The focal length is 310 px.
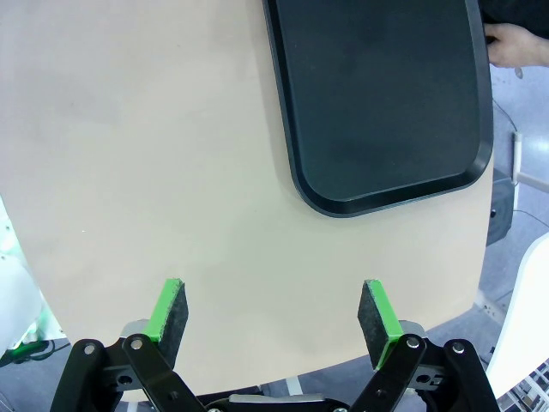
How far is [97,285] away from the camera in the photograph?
11.87 inches

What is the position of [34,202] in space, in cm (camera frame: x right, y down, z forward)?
(-25.6, -1.1, 25.8)

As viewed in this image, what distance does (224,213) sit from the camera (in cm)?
30.1

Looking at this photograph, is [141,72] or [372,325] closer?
[372,325]

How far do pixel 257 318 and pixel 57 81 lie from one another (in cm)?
33.8

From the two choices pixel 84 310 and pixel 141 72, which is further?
pixel 84 310

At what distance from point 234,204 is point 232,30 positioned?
16.6cm

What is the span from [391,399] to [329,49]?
0.925ft

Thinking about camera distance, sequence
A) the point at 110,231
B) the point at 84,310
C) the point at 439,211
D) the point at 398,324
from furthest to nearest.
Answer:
1. the point at 439,211
2. the point at 84,310
3. the point at 110,231
4. the point at 398,324

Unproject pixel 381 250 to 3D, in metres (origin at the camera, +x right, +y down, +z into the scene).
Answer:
(0.125, 0.044, 0.351)

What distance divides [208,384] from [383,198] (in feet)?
1.093

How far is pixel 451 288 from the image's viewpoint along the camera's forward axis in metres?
0.403

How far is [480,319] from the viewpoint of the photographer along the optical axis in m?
1.739

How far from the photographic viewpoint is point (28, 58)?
0.683 ft

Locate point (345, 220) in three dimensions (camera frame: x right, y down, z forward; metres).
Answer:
(0.075, 0.008, 0.328)

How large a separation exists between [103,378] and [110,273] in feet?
0.834

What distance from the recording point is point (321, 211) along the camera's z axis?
0.302 m

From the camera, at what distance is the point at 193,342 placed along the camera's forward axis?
13.70 inches

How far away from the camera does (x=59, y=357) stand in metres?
1.300

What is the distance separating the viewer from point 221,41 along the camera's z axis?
0.805 ft

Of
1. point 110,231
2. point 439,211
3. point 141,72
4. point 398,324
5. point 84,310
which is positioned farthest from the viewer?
point 439,211

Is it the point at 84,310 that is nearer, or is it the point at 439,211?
the point at 84,310

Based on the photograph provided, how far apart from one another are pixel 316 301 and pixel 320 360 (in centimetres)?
11.0
